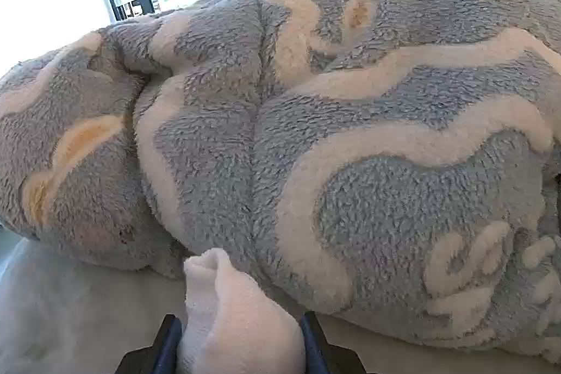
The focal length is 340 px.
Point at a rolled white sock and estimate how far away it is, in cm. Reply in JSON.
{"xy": [241, 357], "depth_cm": 9.1}
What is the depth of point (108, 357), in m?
0.193
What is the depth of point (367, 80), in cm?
14.1
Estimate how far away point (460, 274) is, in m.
0.125
